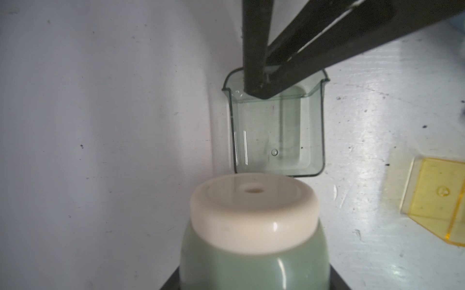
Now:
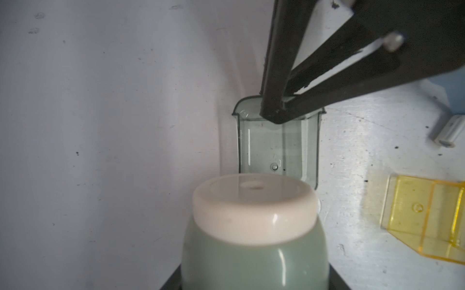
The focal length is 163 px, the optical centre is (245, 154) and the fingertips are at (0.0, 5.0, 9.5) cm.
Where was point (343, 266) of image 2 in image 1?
[358, 250]
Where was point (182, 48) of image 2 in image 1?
[180, 21]
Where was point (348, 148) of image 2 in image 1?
[368, 130]
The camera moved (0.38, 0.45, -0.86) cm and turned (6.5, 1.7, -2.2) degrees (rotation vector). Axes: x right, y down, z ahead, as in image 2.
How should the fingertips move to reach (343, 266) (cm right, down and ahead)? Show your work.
Match in image 1: (358, 250)
Lens distortion: small
With the camera's turn undone = (358, 250) rotated by (-6.5, -1.7, 2.2) degrees = (355, 279)
Parallax in y = 279 - 266 = 13 px
Pixels from centre = 279 - 154 = 125 px
Depth = (focal length * move down - pixels from centre * move ahead) / parallax = (163 * 0.45 - 125 * (-0.86)) / 13 = (73.35 - (-107.5)) / 13 = 180.85 / 13 = 13.9 cm
Right of the camera: about 8.3 cm
Down from the camera: about 8.9 cm
From the fingertips = (right, down, depth) - fingertips = (8.3, 8.9, 13.9) - (0.0, 5.0, 9.5) = (8.3, 3.9, 4.4) cm
Would the fingertips close on that exact spot? no
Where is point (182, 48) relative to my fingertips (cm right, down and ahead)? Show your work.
Match in image 1: (180, 21)
Lens distortion: small
With the camera's turn undone = (180, 21) rotated by (-6.5, -1.7, 2.2) degrees = (184, 46)
Parallax in x = 184 - 182 = 2 px, too small to triangulate
Depth by eye: about 13.3 cm
Right of the camera: about -5.2 cm
Down from the camera: about -8.2 cm
From the fingertips = (right, down, depth) - fingertips = (-5.2, -8.2, 13.3) - (0.0, 5.0, 9.5) = (-5.2, -13.2, 3.8) cm
Would the fingertips close on that exact spot? no
